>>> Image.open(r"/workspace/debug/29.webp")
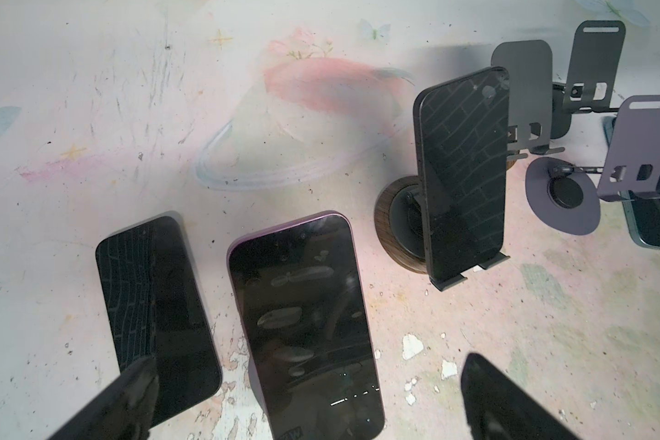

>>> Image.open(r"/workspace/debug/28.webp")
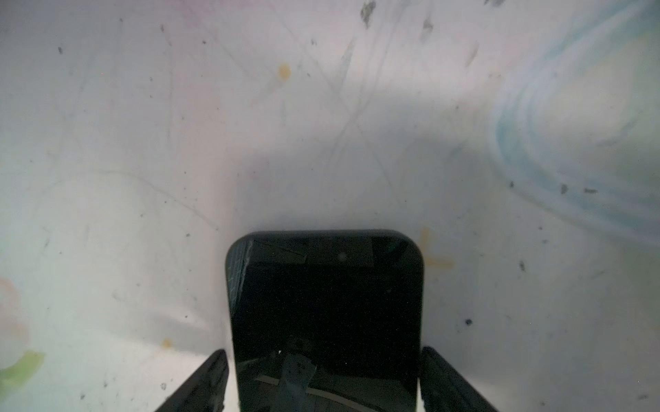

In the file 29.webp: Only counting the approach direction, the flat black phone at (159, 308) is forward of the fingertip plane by 0.134 metres.
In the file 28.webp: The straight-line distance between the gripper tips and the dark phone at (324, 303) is 0.023 metres.
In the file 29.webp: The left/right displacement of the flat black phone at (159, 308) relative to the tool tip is 0.123 metres to the left.
